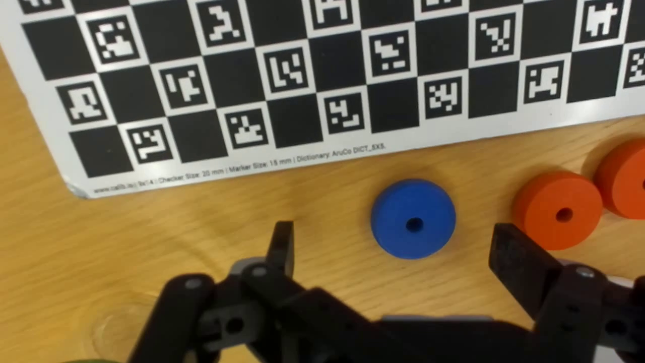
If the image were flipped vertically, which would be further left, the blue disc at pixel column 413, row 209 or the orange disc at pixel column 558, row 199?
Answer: the blue disc
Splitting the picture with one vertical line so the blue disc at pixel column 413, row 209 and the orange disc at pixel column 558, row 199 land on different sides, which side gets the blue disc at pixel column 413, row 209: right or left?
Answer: left
